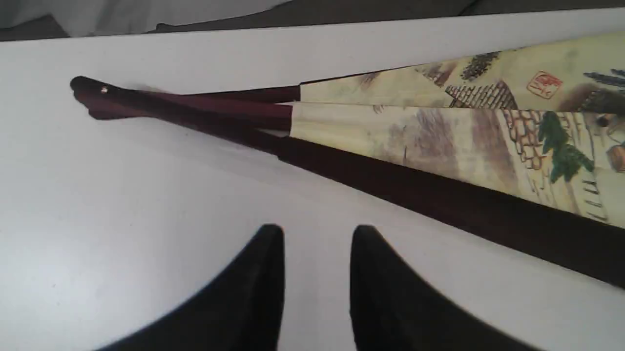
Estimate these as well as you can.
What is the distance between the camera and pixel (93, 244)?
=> 0.25 metres
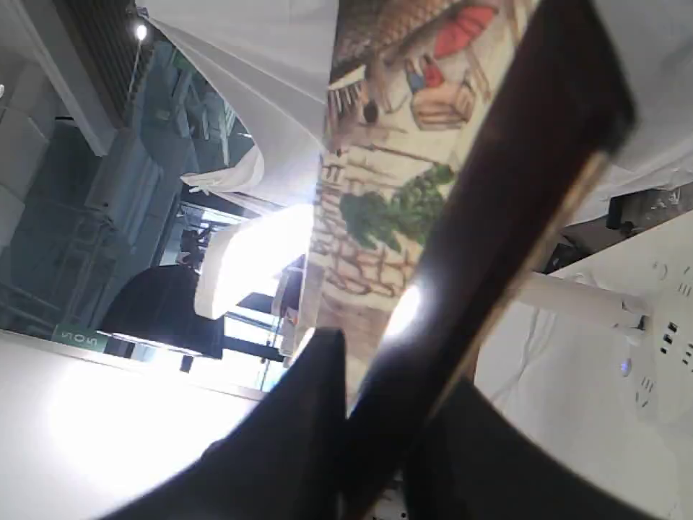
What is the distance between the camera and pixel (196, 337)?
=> 3.76 metres
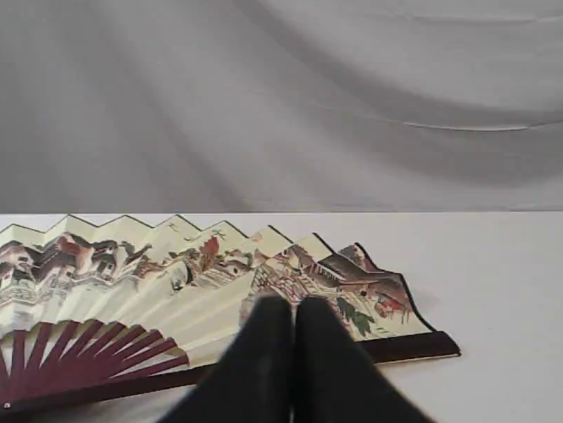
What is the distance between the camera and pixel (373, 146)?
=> 1.52 metres
